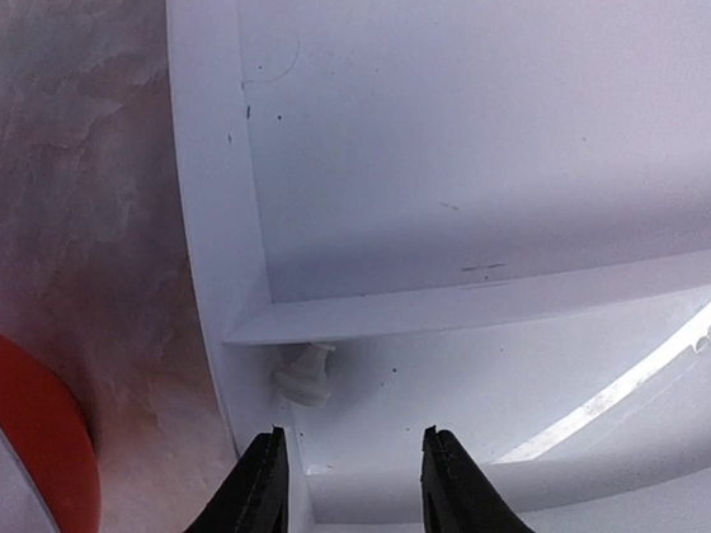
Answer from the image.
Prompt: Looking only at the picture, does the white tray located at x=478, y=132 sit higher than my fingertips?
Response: yep

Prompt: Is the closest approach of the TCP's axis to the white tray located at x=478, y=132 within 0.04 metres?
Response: nope

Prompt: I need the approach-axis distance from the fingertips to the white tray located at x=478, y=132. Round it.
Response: 0.05 metres

